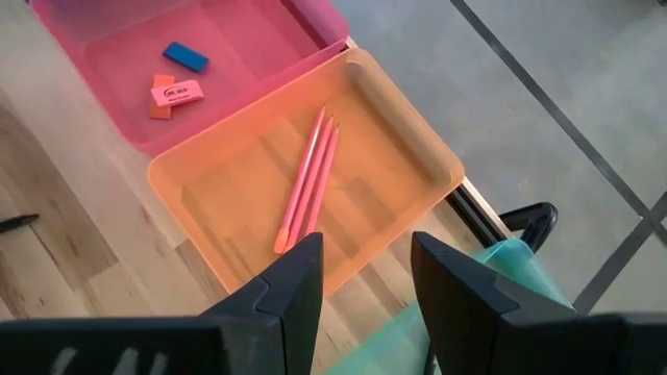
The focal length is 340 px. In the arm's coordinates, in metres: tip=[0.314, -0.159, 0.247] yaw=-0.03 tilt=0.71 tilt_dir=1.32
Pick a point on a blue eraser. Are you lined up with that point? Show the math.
Blue eraser: pixel (179, 53)
Going straight down, the gripper lands at: (304, 286)
Offset right in the image ≈ -0.154 m
Offset up in the image ≈ 0.255 m
Image right, in the arm's axes = (cos(yaw), sin(yaw)) = (cos(-0.03), sin(-0.03)) = (1.000, -0.030)
Image up, in the arm's axes = (-sin(yaw), cos(yaw)) = (0.030, 1.000)
Move = offset right × image right + offset up × image up = -0.154 × (1.000, -0.030) + 0.255 × (0.030, 1.000) = (-0.146, 0.260) m
New position = tip + move = (0.314, -0.159) + (-0.146, 0.260) = (0.168, 0.101) m
Distance to move = √((-0.146)² + 0.260²) = 0.298 m
Lined up (within 0.02 m)? 0.298 ≥ 0.02, so no
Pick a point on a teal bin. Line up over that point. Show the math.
Teal bin: pixel (390, 354)
Going straight down, the gripper lands at: (304, 286)
Offset right in the image ≈ 0.092 m
Offset up in the image ≈ -0.068 m
Image right, in the arm's axes = (cos(yaw), sin(yaw)) = (cos(-0.03), sin(-0.03)) = (1.000, -0.030)
Image up, in the arm's axes = (-sin(yaw), cos(yaw)) = (0.030, 1.000)
Move = offset right × image right + offset up × image up = 0.092 × (1.000, -0.030) + (-0.068) × (0.030, 1.000) = (0.090, -0.071) m
New position = tip + move = (0.314, -0.159) + (0.090, -0.071) = (0.404, -0.230) m
Distance to move = √(0.090² + (-0.071)²) = 0.115 m
Already lined up (within 0.02 m)? 0.115 ≥ 0.02, so no
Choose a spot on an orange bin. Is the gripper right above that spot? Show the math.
Orange bin: pixel (223, 177)
Going straight down, the gripper lands at: (304, 286)
Offset right in the image ≈ -0.091 m
Offset up in the image ≈ 0.112 m
Image right, in the arm's axes = (cos(yaw), sin(yaw)) = (cos(-0.03), sin(-0.03)) = (1.000, -0.030)
Image up, in the arm's axes = (-sin(yaw), cos(yaw)) = (0.030, 1.000)
Move = offset right × image right + offset up × image up = -0.091 × (1.000, -0.030) + 0.112 × (0.030, 1.000) = (-0.088, 0.115) m
New position = tip + move = (0.314, -0.159) + (-0.088, 0.115) = (0.226, -0.044) m
Distance to move = √((-0.088)² + 0.115²) = 0.145 m
Lined up (within 0.02 m)? 0.145 ≥ 0.02, so no
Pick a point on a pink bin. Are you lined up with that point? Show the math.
Pink bin: pixel (265, 40)
Going straight down, the gripper lands at: (304, 286)
Offset right in the image ≈ -0.060 m
Offset up in the image ≈ 0.299 m
Image right, in the arm's axes = (cos(yaw), sin(yaw)) = (cos(-0.03), sin(-0.03)) = (1.000, -0.030)
Image up, in the arm's axes = (-sin(yaw), cos(yaw)) = (0.030, 1.000)
Move = offset right × image right + offset up × image up = -0.060 × (1.000, -0.030) + 0.299 × (0.030, 1.000) = (-0.051, 0.301) m
New position = tip + move = (0.314, -0.159) + (-0.051, 0.301) = (0.263, 0.142) m
Distance to move = √((-0.051)² + 0.301²) = 0.305 m
Lined up (within 0.02 m)? 0.305 ≥ 0.02, so no
